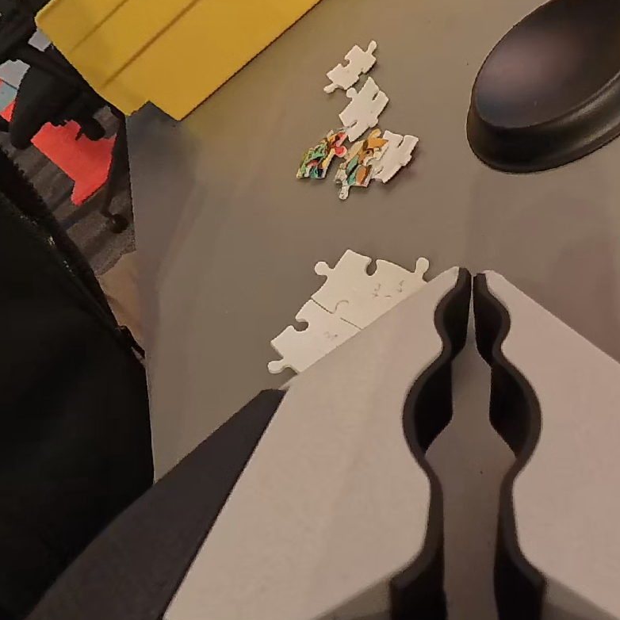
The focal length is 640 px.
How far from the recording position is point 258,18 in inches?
17.97

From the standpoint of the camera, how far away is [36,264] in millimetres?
326

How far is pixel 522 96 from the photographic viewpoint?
23.0 centimetres

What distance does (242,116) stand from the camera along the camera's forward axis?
1.444 feet

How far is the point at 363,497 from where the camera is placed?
0.256 feet

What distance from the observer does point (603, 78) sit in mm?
204
